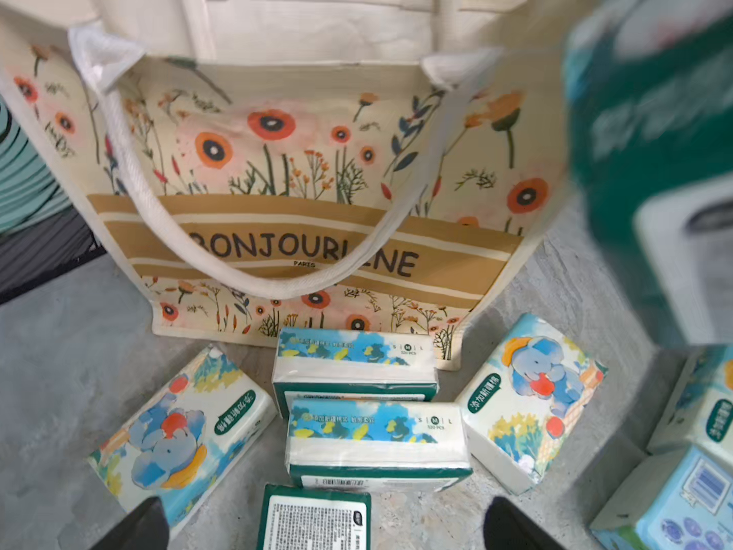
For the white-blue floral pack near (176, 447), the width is nine centimetres.
